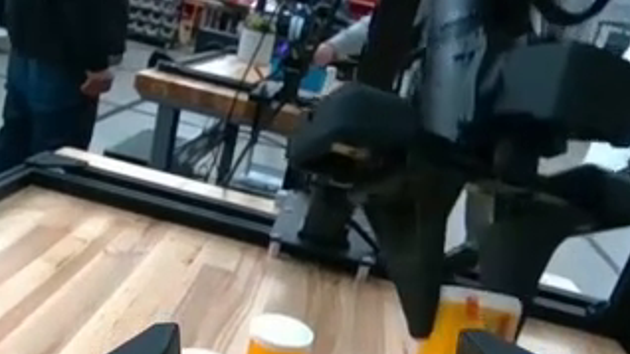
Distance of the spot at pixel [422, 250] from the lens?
294 millimetres
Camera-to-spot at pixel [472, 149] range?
308 millimetres
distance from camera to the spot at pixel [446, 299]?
293 millimetres
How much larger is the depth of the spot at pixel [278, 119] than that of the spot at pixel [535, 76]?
1362 millimetres
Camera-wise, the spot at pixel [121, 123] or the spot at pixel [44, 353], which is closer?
the spot at pixel [44, 353]
